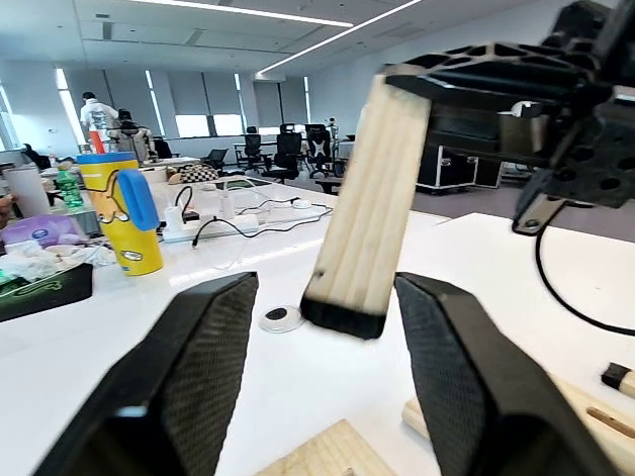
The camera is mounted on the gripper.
In the actual world, the spot at pixel <15, 268> is how far from the spot at pixel <326, 412>? Reply in plain English.

Close to 62.4 centimetres.

Which has the larger depth value, the spot at pixel <25, 356> or the spot at pixel <14, 294>? Reply in plain English.

The farther one is the spot at pixel <14, 294>.

How far does the spot at pixel <25, 356> sit from the spot at pixel <14, 294>? Reply in plain English.

It comes to 23.5 centimetres.

Is the spot at pixel <17, 376> farther from the camera than the spot at pixel <326, 412>?

yes

I want to know how far the spot at pixel <240, 461> is from the camera. Reply in plain English.

The camera is 21.2 centimetres from the spot at pixel <240, 461>.

From the spot at pixel <17, 376>, how far is the spot at pixel <240, 461>? Reply in plain English.

~28.1 centimetres

